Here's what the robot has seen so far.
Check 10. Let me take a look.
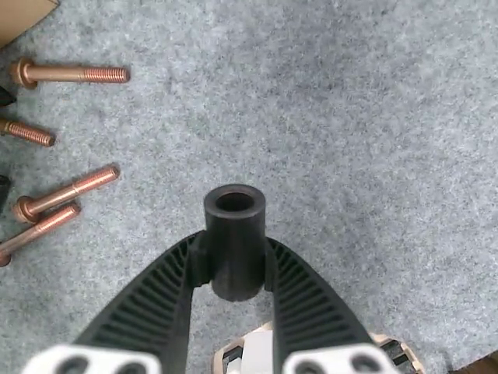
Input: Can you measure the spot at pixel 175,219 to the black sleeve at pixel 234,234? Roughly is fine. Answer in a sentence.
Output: It comes to 148 mm.
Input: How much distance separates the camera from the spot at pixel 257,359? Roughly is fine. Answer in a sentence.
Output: The spot at pixel 257,359 sits about 246 mm away.
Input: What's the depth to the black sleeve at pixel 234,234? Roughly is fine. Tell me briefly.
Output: About 110 mm from the camera.
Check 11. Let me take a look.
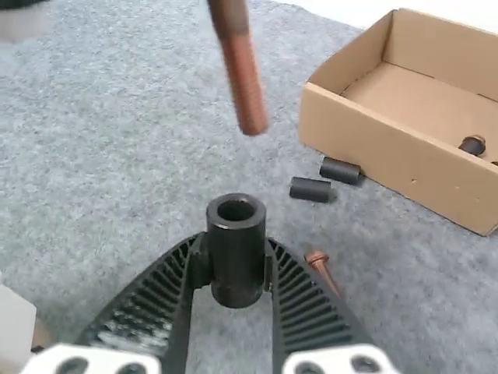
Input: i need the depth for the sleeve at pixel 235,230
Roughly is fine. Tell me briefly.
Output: Estimated at 108 mm.
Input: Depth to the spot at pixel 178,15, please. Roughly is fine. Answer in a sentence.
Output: That's 527 mm.
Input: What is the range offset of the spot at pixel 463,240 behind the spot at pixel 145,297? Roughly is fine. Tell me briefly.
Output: Just about 193 mm.
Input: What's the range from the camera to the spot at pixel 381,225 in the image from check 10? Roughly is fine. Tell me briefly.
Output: Somewhere near 240 mm.
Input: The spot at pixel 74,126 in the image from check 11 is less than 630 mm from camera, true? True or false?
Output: true
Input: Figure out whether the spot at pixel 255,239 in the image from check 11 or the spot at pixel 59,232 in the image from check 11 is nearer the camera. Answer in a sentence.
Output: It looks like the spot at pixel 255,239 in the image from check 11 is nearer.
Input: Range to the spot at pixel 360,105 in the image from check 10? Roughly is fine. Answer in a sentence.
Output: It's roughly 232 mm from the lens.
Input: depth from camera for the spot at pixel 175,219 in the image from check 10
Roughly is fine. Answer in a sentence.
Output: It's roughly 249 mm from the lens.
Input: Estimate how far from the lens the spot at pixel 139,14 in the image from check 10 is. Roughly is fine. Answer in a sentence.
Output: The spot at pixel 139,14 in the image from check 10 sits about 234 mm away.
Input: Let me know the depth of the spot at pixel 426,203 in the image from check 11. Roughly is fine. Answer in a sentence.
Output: I'd say 301 mm.
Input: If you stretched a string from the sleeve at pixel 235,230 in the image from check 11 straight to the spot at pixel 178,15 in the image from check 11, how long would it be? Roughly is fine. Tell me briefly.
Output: Around 511 mm.
